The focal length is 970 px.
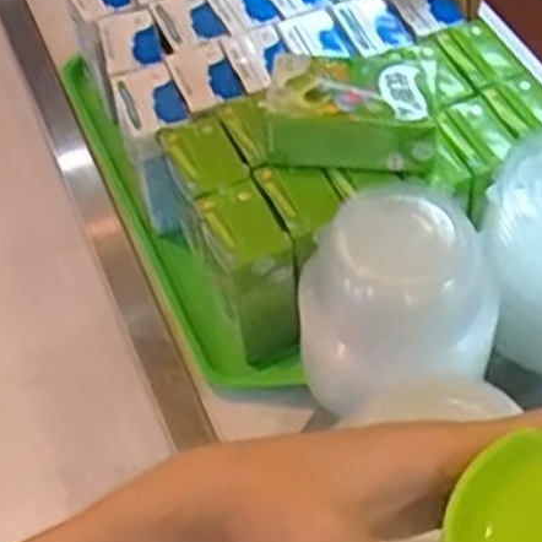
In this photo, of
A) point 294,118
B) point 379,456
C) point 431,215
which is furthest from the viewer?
point 294,118

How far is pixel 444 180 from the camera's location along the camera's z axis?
0.632 meters

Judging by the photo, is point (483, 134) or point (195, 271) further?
point (195, 271)

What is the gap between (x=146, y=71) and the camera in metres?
0.685

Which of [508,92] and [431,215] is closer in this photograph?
[431,215]

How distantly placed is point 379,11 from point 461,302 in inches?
10.77

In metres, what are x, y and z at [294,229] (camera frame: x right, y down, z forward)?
(0.015, -0.025, 0.599)

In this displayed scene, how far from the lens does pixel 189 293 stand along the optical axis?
0.707 m

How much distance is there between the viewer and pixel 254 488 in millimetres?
346

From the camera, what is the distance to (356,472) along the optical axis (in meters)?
0.331

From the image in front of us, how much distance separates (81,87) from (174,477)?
1.697ft

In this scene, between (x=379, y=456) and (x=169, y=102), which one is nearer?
(x=379, y=456)

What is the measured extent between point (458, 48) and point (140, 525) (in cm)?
45.2

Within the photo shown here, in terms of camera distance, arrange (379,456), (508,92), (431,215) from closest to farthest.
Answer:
(379,456) < (431,215) < (508,92)

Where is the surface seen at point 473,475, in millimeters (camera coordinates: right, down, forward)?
(65, 65, 310)

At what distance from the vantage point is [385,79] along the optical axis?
0.614 m

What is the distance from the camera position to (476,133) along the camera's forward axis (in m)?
0.644

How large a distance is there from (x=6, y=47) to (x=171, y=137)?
428 mm

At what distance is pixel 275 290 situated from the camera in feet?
2.009

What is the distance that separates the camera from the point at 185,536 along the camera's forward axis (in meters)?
0.352

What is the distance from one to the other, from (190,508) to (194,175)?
1.028 feet

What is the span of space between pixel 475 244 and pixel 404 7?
0.251m

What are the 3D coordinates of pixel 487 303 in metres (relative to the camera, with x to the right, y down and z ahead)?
(0.124, 0.019, 0.556)
